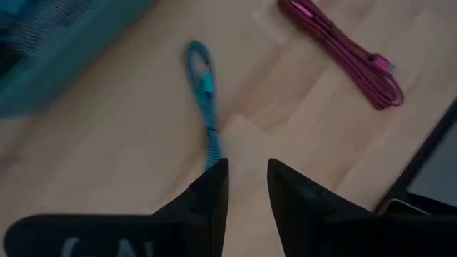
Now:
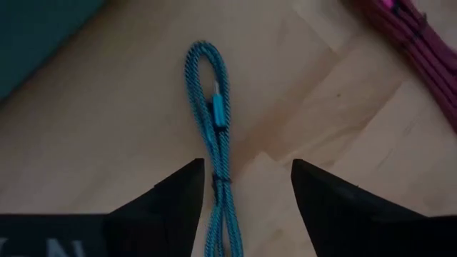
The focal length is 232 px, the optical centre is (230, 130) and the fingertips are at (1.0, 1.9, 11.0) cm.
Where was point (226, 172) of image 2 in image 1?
[215, 125]
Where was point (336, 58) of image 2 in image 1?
[282, 49]
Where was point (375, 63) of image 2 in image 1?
[307, 53]
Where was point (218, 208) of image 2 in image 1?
[211, 149]
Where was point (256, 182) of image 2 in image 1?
[235, 135]
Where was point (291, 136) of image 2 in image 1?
[256, 103]
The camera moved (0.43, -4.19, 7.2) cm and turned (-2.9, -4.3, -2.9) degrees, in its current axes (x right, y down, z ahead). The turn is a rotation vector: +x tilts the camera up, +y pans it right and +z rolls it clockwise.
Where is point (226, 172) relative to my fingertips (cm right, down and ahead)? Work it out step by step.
Same point in image 1: (215, 125)
Lens distortion: small
Without the rotation = (215, 125) rotated by (2.9, 4.3, 2.9) degrees = (233, 113)
Disparity in y = 113 - 172 = -59 px
Pixels from centre = 113 - 130 = -17 px
Depth = (focal length × move down - pixels from centre × move ahead) / disparity = (232 × (-4.19) - (-17) × 7.2) / (-59) = (-972.08 - (-122.4)) / (-59) = -849.68 / (-59) = 14.4 cm
Right of the camera = (x - centre x) × depth / focal length = (226 - 230) × 14.4 / 232 = -0.2 cm
Down from the camera = (y - centre y) × depth / focal length = (172 - 130) × 14.4 / 232 = 2.6 cm
From the fingertips = (right, down, depth) - fingertips = (-0.2, 2.6, 14.4) - (1.0, 1.9, 11.0) = (-1.2, 0.7, 3.4) cm
Between the fingers? no
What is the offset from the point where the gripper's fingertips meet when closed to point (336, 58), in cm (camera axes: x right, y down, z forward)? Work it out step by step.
Same point in image 1: (282, 49)
Lens distortion: small
Without the rotation = (282, 49) rotated by (2.9, 4.3, 2.9) degrees = (306, 37)
Disparity in x = 306 - 336 = -30 px
Pixels from centre = 306 - 230 = 76 px
Depth = (focal length × move right - pixels from centre × move ahead) / disparity = (232 × 0.43 - 76 × 7.2) / (-30) = (99.76 - 547.2) / (-30) = -447.44 / (-30) = 14.9 cm
Right of the camera = (x - centre x) × depth / focal length = (336 - 230) × 14.9 / 232 = 6.8 cm
Down from the camera = (y - centre y) × depth / focal length = (58 - 130) × 14.9 / 232 = -4.6 cm
From the fingertips = (right, down, depth) - fingertips = (6.8, -4.6, 14.9) - (1.0, 1.9, 11.0) = (5.8, -6.5, 3.9) cm
Between the fingers? no
